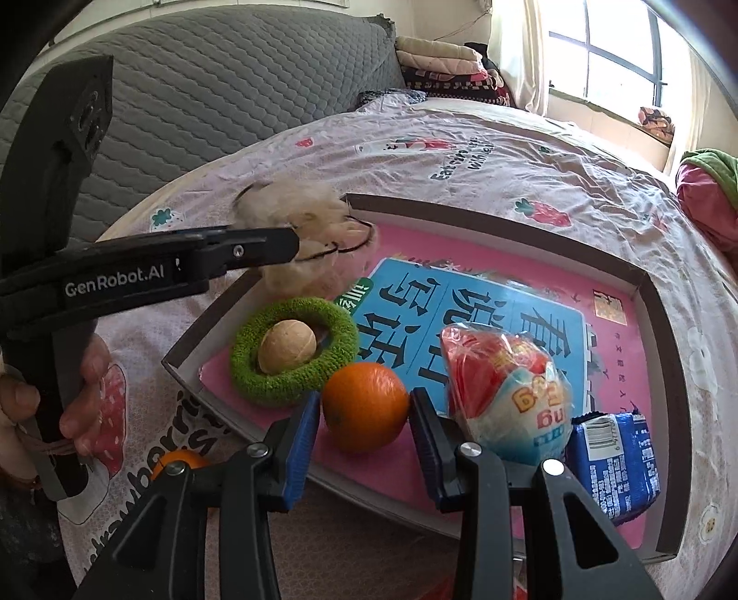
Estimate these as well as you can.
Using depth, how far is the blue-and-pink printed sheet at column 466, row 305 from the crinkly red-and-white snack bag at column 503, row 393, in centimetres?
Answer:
~10.5 cm
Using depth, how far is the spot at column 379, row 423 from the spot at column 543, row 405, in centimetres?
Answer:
~5.9 cm
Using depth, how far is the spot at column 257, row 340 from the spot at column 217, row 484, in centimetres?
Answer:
~10.7 cm
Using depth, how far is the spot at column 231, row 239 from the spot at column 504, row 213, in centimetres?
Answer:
~27.9 cm
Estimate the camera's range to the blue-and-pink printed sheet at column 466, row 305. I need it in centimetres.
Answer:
~18.3 cm
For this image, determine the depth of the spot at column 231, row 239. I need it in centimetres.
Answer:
~10.5 cm
